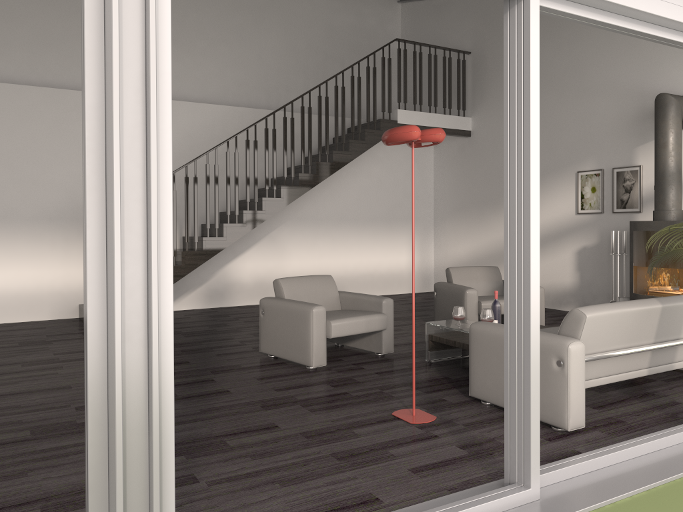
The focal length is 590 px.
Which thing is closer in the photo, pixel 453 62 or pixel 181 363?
pixel 181 363

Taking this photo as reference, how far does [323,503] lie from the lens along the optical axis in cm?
255

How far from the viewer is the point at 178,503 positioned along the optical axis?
2546mm

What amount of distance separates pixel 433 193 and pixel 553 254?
113 inches

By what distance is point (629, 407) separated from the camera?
387cm

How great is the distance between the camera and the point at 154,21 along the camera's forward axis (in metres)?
1.66

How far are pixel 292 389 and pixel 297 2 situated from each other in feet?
26.5

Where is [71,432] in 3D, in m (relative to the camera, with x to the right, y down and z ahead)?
(-1.57, 1.16, 3.44)

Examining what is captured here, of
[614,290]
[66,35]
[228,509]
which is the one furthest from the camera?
[66,35]

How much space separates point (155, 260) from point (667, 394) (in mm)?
3909

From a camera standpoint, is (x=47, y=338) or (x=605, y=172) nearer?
(x=47, y=338)

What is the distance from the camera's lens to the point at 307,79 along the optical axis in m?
10.6

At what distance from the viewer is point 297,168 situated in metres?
8.98

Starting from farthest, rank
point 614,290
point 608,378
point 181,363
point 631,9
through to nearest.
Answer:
point 614,290 > point 181,363 > point 608,378 > point 631,9

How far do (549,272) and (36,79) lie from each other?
309 inches

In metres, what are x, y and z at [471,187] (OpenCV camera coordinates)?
(2.17, -0.76, 9.88)

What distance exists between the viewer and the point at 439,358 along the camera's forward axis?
17.2 ft

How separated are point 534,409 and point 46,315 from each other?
22.7 ft

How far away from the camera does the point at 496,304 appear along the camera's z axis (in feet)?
16.9

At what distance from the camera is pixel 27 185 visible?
7.51 m

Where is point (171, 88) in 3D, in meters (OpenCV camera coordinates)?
(-0.50, -0.43, 1.74)

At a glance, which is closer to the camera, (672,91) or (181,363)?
(181,363)

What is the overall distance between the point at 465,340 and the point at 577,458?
2051mm
